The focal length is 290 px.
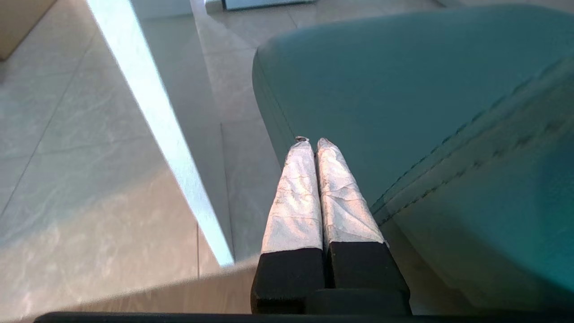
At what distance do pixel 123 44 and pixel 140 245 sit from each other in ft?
2.273

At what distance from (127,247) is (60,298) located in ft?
0.622

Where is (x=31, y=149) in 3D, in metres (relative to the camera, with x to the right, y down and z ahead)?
(-1.018, -0.063, 1.122)

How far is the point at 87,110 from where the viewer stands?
128.1cm

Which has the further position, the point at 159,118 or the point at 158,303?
the point at 158,303

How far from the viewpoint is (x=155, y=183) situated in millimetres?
995

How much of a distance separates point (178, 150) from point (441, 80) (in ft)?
1.284

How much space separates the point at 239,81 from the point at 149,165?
1.874ft

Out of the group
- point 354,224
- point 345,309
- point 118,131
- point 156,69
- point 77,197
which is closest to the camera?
point 345,309

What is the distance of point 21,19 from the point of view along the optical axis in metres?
1.695

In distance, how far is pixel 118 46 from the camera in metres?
0.315

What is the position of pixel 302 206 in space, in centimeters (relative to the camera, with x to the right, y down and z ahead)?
(0.4, 1.3, 9.4)

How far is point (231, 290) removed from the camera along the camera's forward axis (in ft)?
2.462

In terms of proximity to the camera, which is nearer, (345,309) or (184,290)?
(345,309)

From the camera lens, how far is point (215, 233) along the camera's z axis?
2.221ft

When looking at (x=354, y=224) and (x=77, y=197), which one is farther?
(x=77, y=197)

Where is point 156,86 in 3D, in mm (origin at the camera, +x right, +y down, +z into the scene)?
(-169, -100, 365)

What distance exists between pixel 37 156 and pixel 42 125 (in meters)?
0.203

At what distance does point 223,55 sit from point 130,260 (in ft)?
3.676

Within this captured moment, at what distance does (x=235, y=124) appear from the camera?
116.4 centimetres

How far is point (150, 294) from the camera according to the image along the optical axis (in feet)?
2.466

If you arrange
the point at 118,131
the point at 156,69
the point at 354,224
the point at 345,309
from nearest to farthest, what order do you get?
1. the point at 345,309
2. the point at 354,224
3. the point at 156,69
4. the point at 118,131

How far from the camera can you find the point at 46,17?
6.400ft
